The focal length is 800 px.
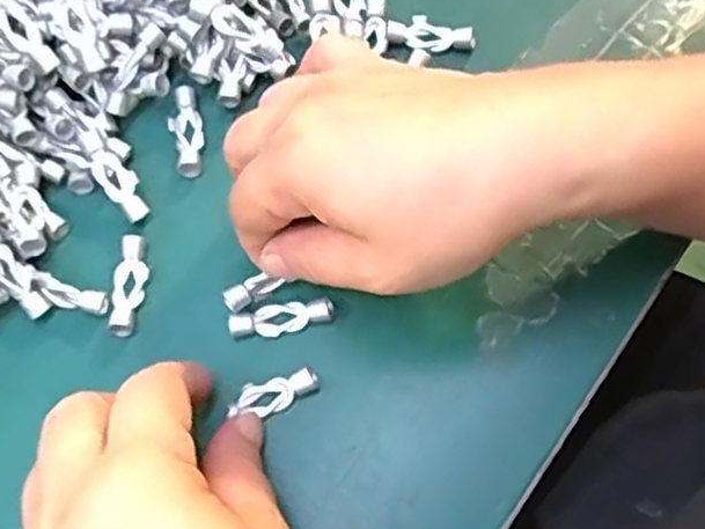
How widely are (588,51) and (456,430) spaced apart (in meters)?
0.17

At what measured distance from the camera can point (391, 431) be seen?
28.4 cm

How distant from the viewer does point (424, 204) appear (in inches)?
8.92

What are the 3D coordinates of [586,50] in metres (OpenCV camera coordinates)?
(0.101, -0.092, 0.342)

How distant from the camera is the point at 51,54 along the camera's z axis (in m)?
0.32

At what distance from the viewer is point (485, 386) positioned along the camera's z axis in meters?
0.29

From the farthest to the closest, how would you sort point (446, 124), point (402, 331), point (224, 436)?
point (402, 331), point (224, 436), point (446, 124)

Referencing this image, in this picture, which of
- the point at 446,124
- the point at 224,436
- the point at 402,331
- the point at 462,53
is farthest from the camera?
the point at 462,53

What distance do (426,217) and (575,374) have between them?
101 millimetres

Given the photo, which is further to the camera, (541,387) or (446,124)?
(541,387)

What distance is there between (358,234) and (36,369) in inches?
5.46

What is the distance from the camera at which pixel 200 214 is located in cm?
31.9

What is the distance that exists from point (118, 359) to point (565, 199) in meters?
0.17

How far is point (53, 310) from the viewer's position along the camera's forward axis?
1.000 ft

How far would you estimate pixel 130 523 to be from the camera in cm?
20.6

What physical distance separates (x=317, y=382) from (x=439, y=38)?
15.4 cm

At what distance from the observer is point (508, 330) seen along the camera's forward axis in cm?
29.5

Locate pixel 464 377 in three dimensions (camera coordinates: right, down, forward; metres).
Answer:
(0.041, 0.042, 0.290)

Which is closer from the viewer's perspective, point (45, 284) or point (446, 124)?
point (446, 124)

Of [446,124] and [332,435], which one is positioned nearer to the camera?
[446,124]

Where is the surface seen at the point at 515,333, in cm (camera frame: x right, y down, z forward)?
(6.1, 2.6, 29.4)

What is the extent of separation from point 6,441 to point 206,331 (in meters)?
0.08

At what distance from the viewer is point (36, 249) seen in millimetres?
300
